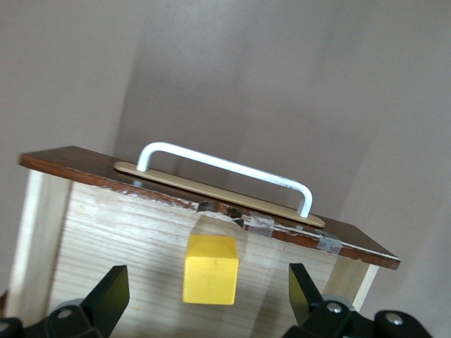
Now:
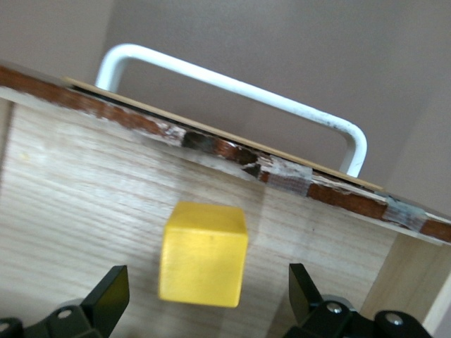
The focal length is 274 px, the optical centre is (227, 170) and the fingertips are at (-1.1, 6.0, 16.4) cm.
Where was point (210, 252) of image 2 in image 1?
[214, 271]
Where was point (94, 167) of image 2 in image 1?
[130, 214]
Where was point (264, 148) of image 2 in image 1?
[246, 202]
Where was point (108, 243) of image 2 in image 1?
[141, 265]
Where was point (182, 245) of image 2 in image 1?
[196, 267]
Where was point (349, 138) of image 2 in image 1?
[300, 193]
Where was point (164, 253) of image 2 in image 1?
[185, 273]
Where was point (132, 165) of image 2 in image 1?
[157, 211]
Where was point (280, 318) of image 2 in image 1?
[264, 311]
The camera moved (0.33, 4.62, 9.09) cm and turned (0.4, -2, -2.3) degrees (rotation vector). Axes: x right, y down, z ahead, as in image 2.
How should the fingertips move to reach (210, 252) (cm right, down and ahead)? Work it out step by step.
In image 1: (214, 271)
Lens distortion: small
With the camera's turn undone = (214, 271) rotated by (-0.4, 2, 2.3) degrees = (219, 273)
Disparity in y = 273 - 252 = 21 px
Pixels from centre = 273 - 170 = 103 px
Depth = (focal length × move down - pixels from centre × move ahead) / disparity = (274 × 4.62 - 103 × 9.09) / 21 = (1265.88 - 936.27) / 21 = 329.61 / 21 = 15.7 cm
Right of the camera = (x - centre x) × depth / focal length = (210 - 227) × 15.7 / 274 = -1.0 cm
Down from the camera = (y - centre y) × depth / focal length = (252 - 170) × 15.7 / 274 = 4.7 cm
From the fingertips = (right, down, depth) - fingertips = (-1.0, 4.7, 15.7) - (-1.1, 6.0, 16.4) = (0.1, -1.3, -0.7) cm
Is that point where the fingertips would close? maybe
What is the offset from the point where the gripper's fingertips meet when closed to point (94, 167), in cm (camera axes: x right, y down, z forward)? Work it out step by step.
In image 1: (130, 214)
Lens distortion: small
With the camera's turn undone = (130, 214) rotated by (-0.4, 2, 2.3) degrees = (139, 212)
Disparity in x = 139 - 94 = 45 px
Pixels from centre = 139 - 227 = -88 px
Depth = (focal length × move right - pixels from centre × move ahead) / disparity = (274 × 0.33 - (-88) × 9.09) / 45 = (90.42 - (-799.92)) / 45 = 890.34 / 45 = 19.8 cm
Right of the camera = (x - centre x) × depth / focal length = (94 - 227) × 19.8 / 274 = -9.6 cm
Down from the camera = (y - centre y) × depth / focal length = (167 - 170) × 19.8 / 274 = -0.2 cm
From the fingertips = (right, down, depth) - fingertips = (-9.6, -0.2, 19.8) - (-1.1, 6.0, 16.4) = (-8.5, -6.2, 3.4) cm
Is that point where the fingertips would close? no
